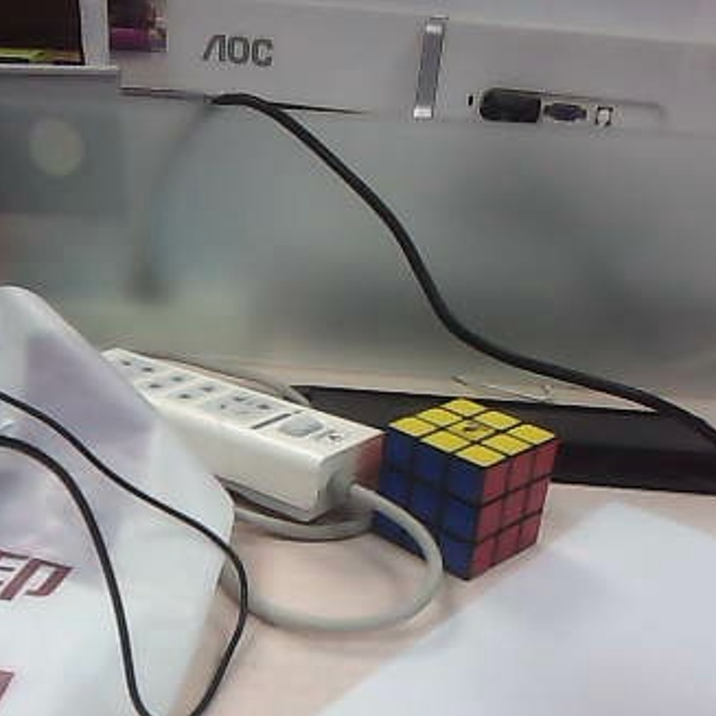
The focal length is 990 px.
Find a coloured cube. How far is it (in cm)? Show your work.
Position in the image: (469, 467)
Edges: (382, 469), (542, 506)
Apparent size = √((542 - 382)² + (506 - 469)²) = 164 px
Physical size ≈ 7.6 cm
Depth = focal length · physical size / apparent size = 990 · 7.6 / 164 = 45.9 cm
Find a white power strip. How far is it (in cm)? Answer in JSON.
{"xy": [290, 456], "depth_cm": 46.1}
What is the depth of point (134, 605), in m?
0.371
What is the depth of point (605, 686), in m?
0.385
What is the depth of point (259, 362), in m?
0.685
